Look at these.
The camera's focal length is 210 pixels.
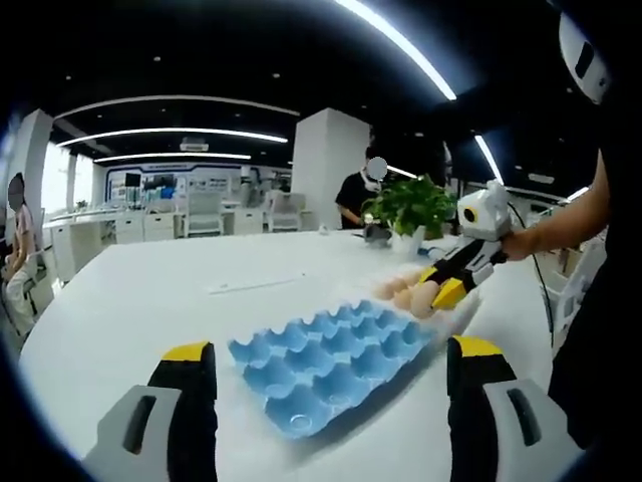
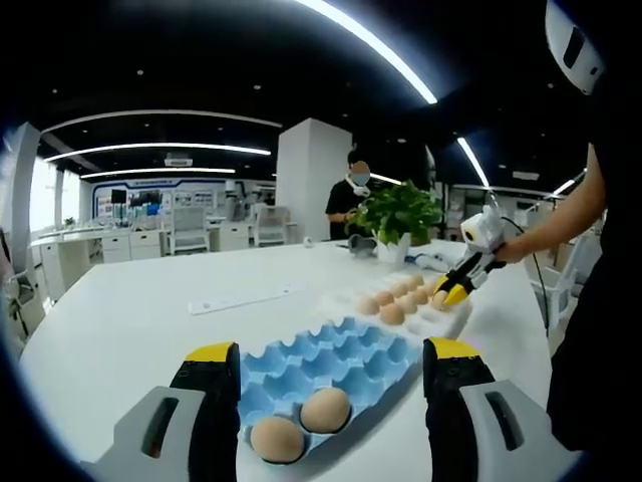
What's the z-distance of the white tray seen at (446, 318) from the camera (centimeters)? 31.3
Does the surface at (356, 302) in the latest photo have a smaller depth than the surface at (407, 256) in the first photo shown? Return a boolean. True
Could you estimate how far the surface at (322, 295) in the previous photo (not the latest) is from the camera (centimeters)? 42.5
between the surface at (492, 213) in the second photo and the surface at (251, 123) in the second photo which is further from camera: surface at (251, 123) in the second photo
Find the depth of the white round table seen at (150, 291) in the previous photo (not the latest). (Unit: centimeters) 32.4
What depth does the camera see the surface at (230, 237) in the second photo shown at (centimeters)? 246.7
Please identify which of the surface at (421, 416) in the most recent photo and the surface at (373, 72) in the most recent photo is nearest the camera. surface at (421, 416) in the most recent photo
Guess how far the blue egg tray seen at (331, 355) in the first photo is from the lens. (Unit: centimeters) 21.2
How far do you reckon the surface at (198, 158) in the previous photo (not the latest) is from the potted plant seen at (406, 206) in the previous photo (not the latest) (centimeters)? 696.6
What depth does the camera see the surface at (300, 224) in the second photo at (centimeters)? 343.1
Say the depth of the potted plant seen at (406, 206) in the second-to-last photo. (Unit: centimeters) 74.6
